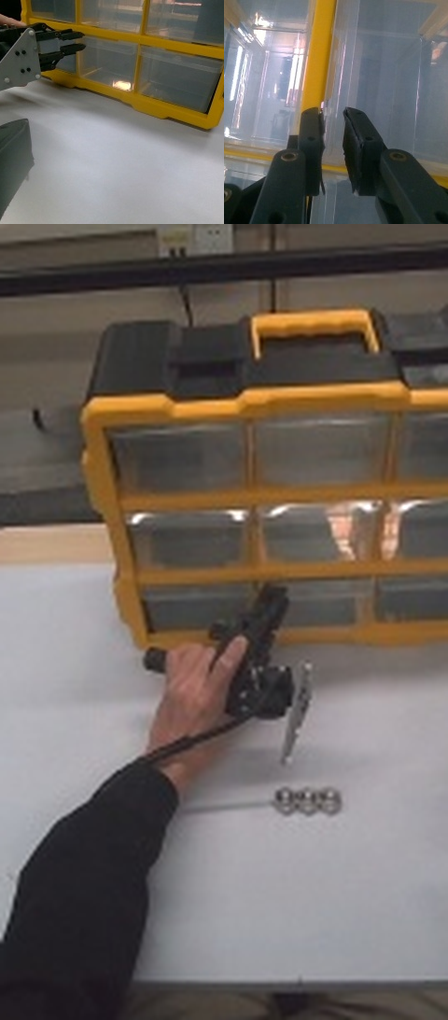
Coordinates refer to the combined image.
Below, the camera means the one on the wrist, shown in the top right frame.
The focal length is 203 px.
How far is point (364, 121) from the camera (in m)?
0.09
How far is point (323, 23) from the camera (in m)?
0.10
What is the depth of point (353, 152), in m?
0.08
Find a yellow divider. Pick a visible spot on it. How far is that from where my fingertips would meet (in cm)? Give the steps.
Where the fingertips would meet: at (330, 123), depth ≈ 11.2 cm
Yellow divider: at (319, 61), depth ≈ 9.9 cm
Forward = object depth - fingertip depth = 9.9 - 11.2 = -1.3 cm
Right of the fingertips ≈ -0.6 cm
Down from the fingertips ≈ -3.1 cm
Straight-line distance = √(forward² + right² + down²) = √((-1.3)² + (-0.6)² + (-3.1)²) = 3.4 cm
